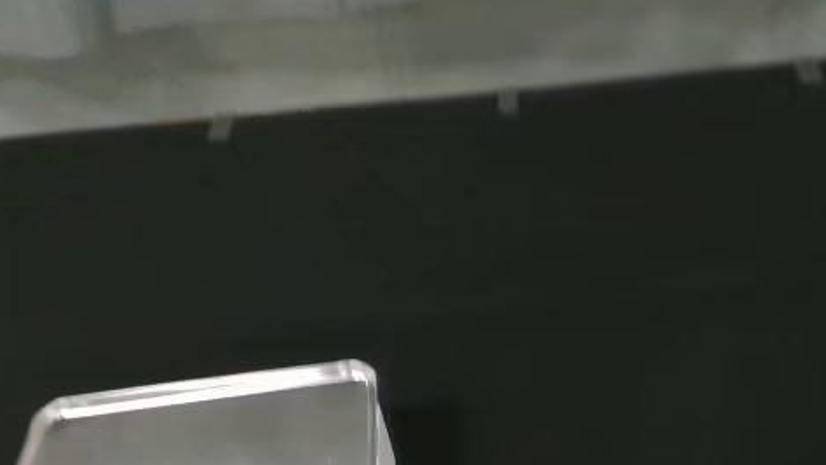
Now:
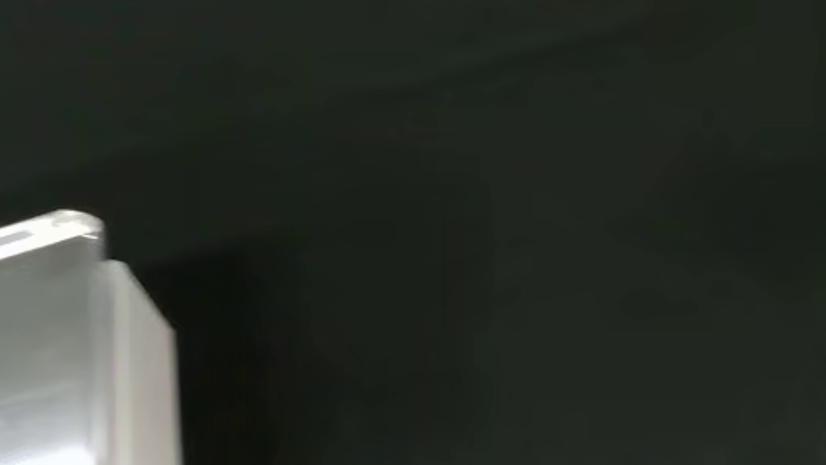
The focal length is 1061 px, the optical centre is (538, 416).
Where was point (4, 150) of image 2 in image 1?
[274, 307]
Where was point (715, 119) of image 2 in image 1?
[823, 368]
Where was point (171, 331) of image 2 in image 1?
[393, 459]
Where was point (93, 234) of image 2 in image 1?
[368, 381]
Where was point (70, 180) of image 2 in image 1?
[324, 337]
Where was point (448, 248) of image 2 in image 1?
[609, 430]
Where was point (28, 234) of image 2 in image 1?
[324, 373]
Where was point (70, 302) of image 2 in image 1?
[350, 425]
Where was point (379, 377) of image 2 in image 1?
out of view
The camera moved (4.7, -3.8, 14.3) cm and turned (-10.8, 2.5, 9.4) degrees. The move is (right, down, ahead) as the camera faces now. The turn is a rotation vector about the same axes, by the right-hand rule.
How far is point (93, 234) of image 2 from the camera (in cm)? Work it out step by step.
In image 1: (368, 381)
Lens distortion: small
Corrected for the turn = (368, 381) rotated by (10.8, -2.5, -9.4) degrees = (296, 210)
Shift in x = 296 - 93 = 203 px
Pixels from centre = 296 - 538 = -242 px
Depth = (focal length * move right - pixels from centre * move ahead) / shift = (1061 * 4.7 - (-242) * 14.3) / 203 = (4986.7 - (-3460.6)) / 203 = 8447.3 / 203 = 41.6 cm
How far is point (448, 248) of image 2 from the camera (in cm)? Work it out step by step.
In image 1: (609, 430)
Lens distortion: small
Corrected for the turn = (609, 430) rotated by (10.8, -2.5, -9.4) degrees = (548, 221)
Shift in x = 548 - 448 = 100 px
Pixels from centre = 548 - 538 = 10 px
Depth = (focal length * move right - pixels from centre * move ahead) / shift = (1061 * 4.7 - 10 * 14.3) / 100 = (4986.7 - 143) / 100 = 4843.7 / 100 = 48.4 cm
